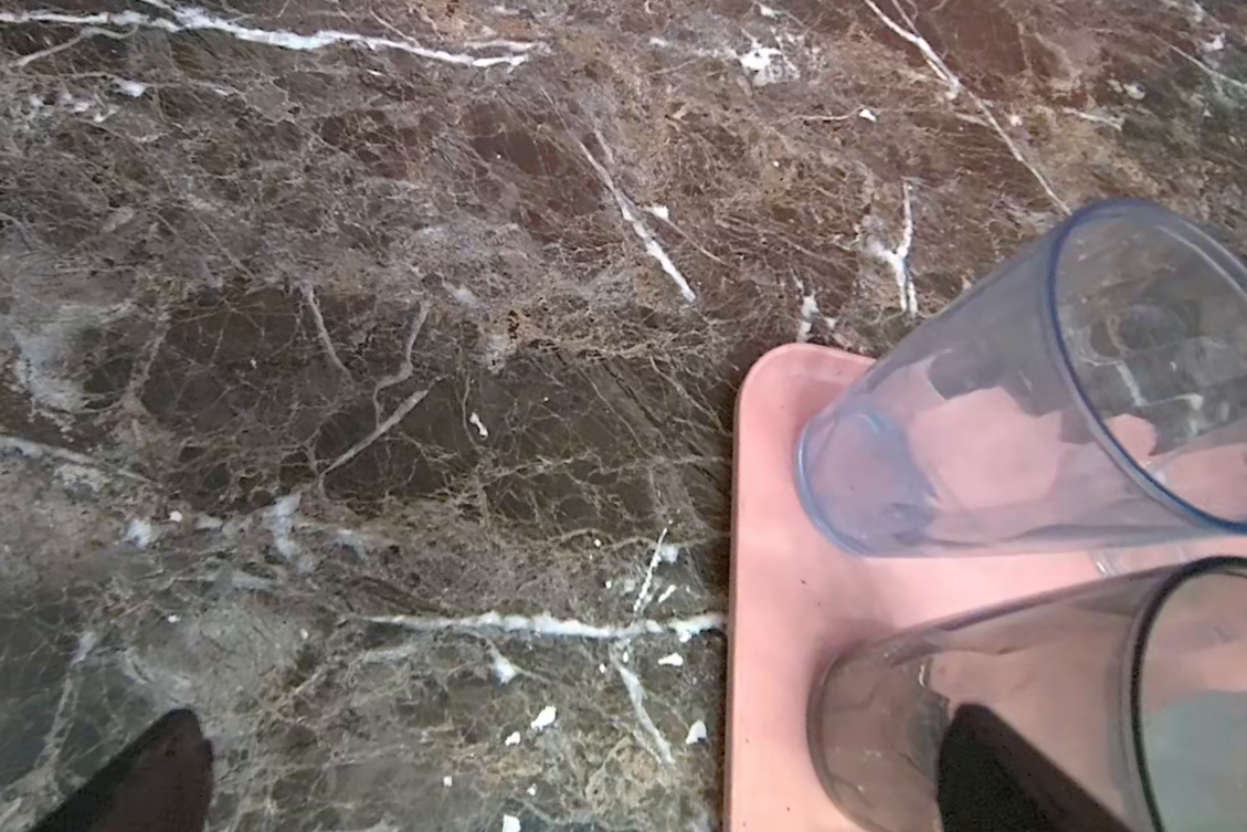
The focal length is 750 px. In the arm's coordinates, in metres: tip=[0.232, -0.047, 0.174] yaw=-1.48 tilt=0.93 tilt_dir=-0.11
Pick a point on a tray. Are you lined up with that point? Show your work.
Tray: pixel (774, 599)
Where the gripper would land, going straight down: (421, 715)
Error right in the image ≈ 0.129 m
Error up in the image ≈ 0.035 m
Image right, in the arm's axes = (cos(yaw), sin(yaw)) = (cos(-1.48), sin(-1.48)) = (0.091, -0.996)
Image up, in the arm's axes = (-sin(yaw), cos(yaw)) = (0.996, 0.091)
Move = error right × image right + error up × image up = 0.129 × (0.091, -0.996) + 0.035 × (0.996, 0.091) = (0.047, -0.125) m
Goal = tip + move = (0.232, -0.047) + (0.047, -0.125) = (0.279, -0.172) m
Distance to move = √(0.047² + (-0.125)²) = 0.134 m
Lined up (within 0.02 m)? 0.134 ≥ 0.02, so no
